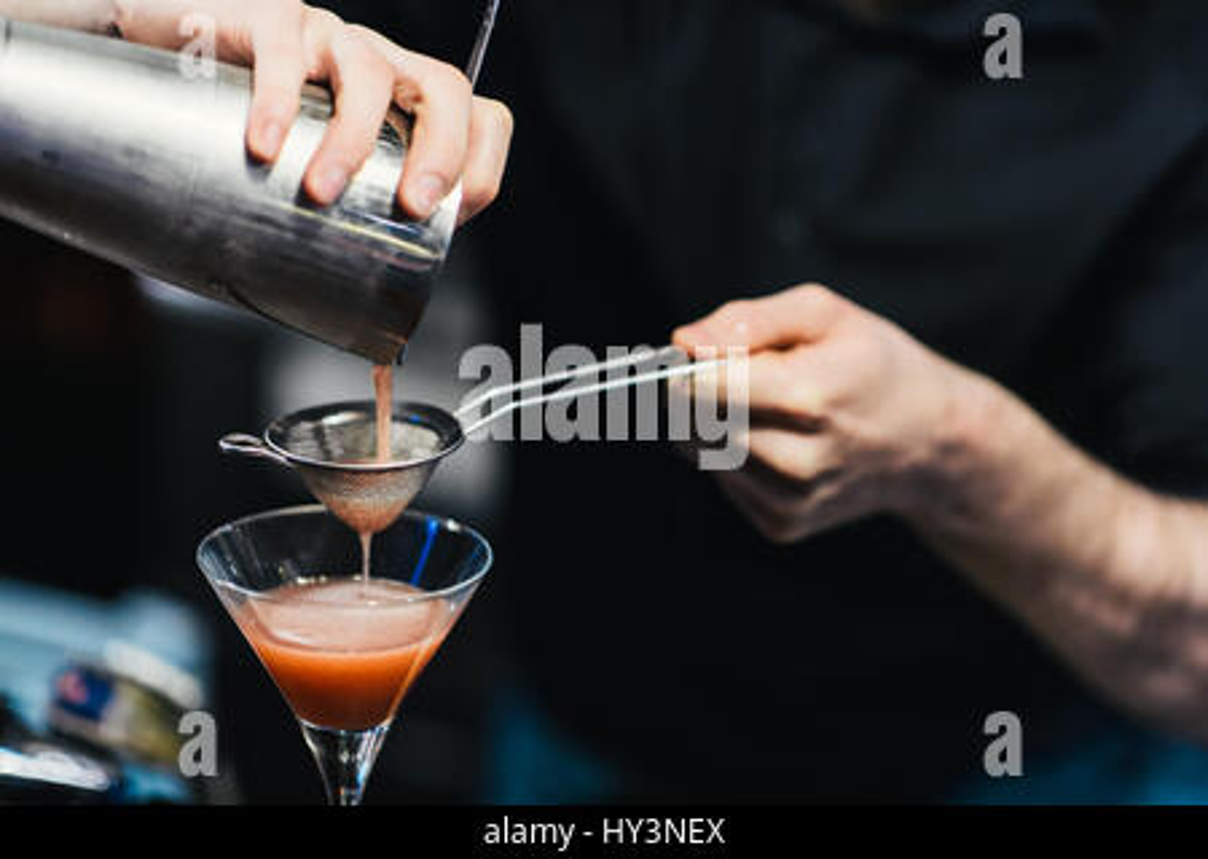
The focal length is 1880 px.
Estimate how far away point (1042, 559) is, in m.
0.79
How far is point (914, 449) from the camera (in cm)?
72.0
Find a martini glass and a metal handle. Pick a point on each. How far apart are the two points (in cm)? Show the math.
Martini glass: at (344, 618), depth ≈ 63.2 cm
Metal handle: at (581, 390), depth ≈ 61.7 cm
Gap in the image plane ≈ 11.1 cm
Depth gap = 63.2 - 61.7 = 1.5 cm
Distance = √(gap in the image plane² + depth gap²) = √(11.1² + 1.5²) = 11.2 cm
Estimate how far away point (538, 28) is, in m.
0.85
